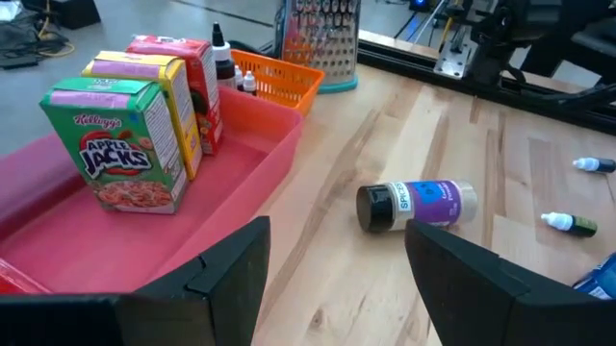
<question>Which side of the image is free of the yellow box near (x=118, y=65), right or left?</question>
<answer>right</answer>
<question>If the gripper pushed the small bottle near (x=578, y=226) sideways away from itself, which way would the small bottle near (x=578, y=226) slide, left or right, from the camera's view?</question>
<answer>right</answer>
